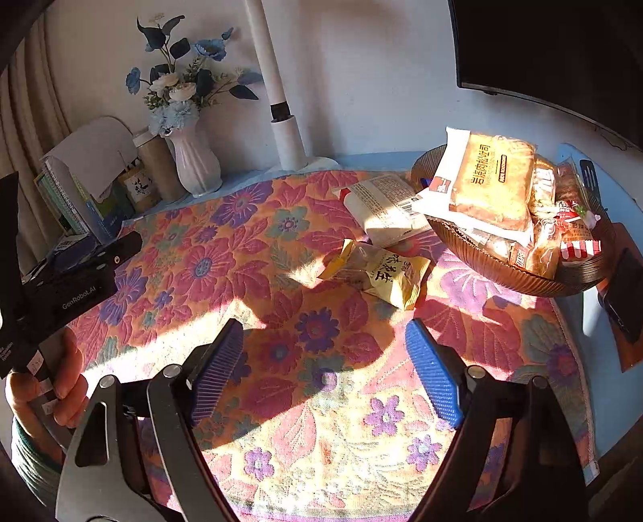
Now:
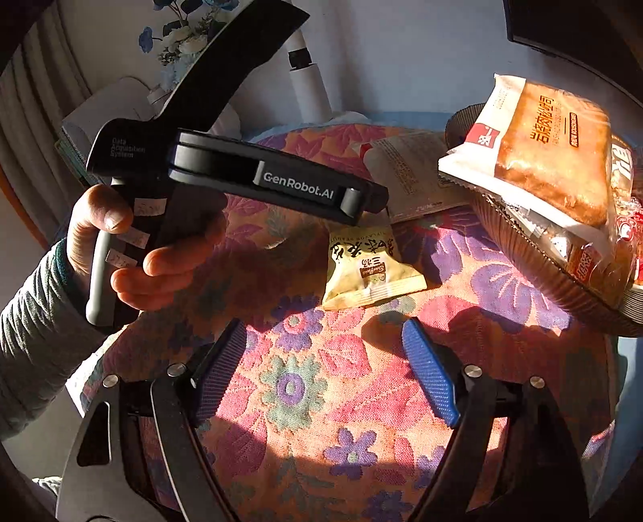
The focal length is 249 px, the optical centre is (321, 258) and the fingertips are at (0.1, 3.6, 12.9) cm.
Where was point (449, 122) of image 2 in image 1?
[414, 166]
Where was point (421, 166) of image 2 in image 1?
[391, 203]
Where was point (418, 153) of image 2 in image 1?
[387, 193]
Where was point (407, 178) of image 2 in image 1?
[382, 214]
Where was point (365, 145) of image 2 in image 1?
[343, 189]
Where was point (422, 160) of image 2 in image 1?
[391, 199]
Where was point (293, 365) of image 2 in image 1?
[323, 361]
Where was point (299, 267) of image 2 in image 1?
[308, 290]
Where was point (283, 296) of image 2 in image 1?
[300, 313]
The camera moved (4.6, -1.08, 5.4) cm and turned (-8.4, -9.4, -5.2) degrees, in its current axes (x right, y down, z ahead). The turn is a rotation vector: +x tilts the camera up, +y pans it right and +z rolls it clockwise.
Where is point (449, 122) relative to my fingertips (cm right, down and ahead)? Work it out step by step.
Match in image 1: (414, 166)
Lens distortion: too large to triangulate
Estimated depth ~ 16.2 cm
Right of the camera ~ 10.5 cm
Down from the camera ~ -11.2 cm
Offset = (right, down, depth) - fingertips = (10.5, -11.2, 16.2) - (0.1, 3.6, 12.9) = (10.4, -14.8, 3.3) cm
Would the fingertips close on that exact spot? no
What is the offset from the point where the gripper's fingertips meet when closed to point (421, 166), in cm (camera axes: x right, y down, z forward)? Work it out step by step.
Match in image 1: (391, 203)
Lens distortion: too large to triangulate
Estimated depth ~ 20.8 cm
Right of the camera ~ 9.3 cm
Down from the camera ~ -8.6 cm
Offset = (right, down, depth) - fingertips = (9.3, -8.6, 20.8) - (0.1, 3.6, 12.9) = (9.2, -12.2, 7.9) cm
Would the fingertips close on that exact spot? no
